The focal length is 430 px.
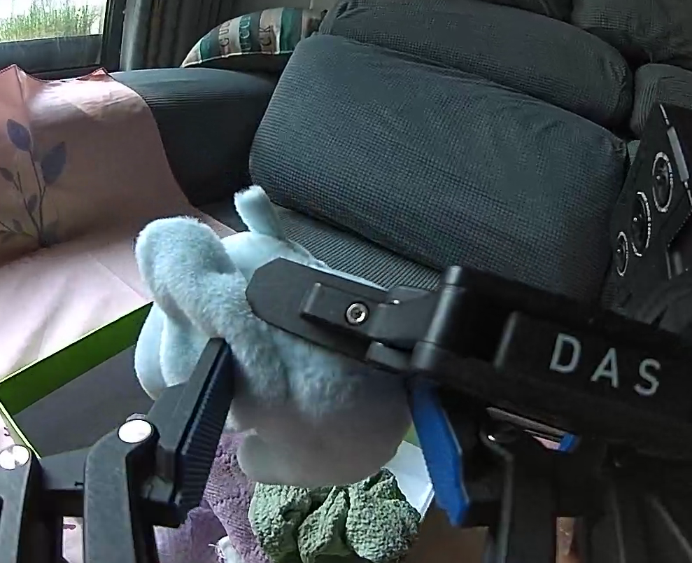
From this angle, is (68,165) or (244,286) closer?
(244,286)

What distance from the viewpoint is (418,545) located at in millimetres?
273

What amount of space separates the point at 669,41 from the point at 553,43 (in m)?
0.284

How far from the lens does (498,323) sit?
0.216 feet

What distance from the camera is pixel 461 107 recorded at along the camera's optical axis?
676mm

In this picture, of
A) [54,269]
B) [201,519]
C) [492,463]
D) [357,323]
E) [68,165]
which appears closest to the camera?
[492,463]

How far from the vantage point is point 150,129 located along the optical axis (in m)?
0.626

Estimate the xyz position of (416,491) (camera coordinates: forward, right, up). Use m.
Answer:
(0.314, 0.058, -0.170)

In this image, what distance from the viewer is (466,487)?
2.82 inches

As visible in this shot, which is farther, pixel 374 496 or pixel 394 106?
pixel 394 106

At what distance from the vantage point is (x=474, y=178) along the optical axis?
2.124ft

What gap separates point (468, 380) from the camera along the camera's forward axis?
0.064 m

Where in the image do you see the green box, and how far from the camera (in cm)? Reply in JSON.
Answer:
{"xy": [44, 386], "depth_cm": 26.0}

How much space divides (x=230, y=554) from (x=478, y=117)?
2.278 ft

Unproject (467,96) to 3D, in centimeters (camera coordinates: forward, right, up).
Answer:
(68.4, 21.8, 32.0)

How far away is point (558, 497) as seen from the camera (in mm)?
66

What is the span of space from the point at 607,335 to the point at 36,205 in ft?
2.072

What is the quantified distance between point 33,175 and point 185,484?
0.579 meters
